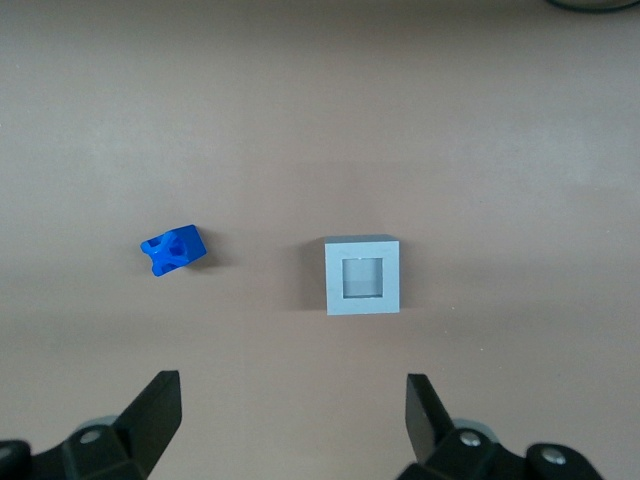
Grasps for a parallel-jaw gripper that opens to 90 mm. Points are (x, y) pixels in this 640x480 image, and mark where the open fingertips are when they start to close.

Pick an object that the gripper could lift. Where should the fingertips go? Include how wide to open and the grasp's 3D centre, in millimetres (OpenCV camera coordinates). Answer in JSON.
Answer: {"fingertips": [[147, 229], [187, 273]], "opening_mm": 73, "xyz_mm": [-195, 14, 480]}

